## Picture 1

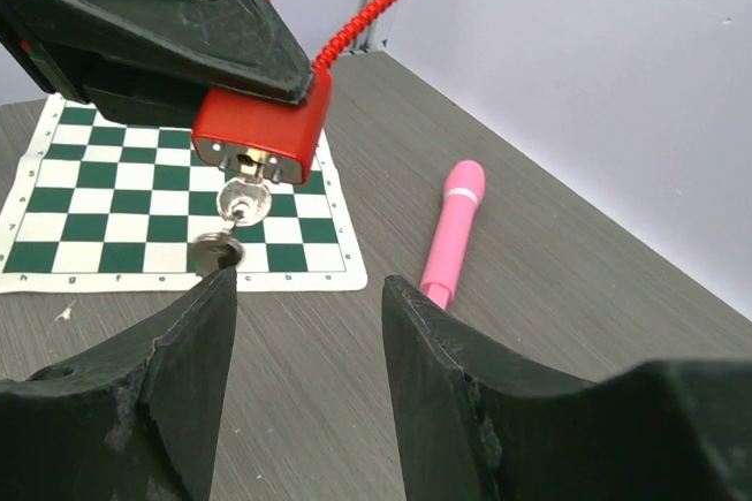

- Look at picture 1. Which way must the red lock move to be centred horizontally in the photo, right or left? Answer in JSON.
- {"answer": "right"}
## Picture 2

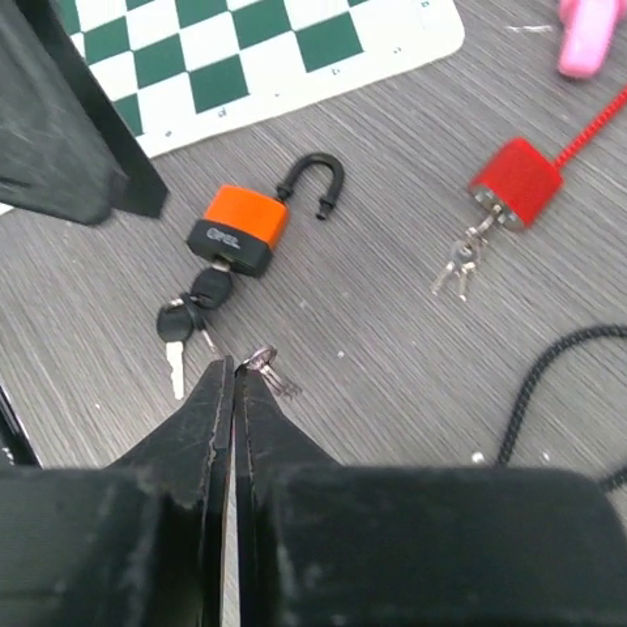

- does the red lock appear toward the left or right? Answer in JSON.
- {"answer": "right"}
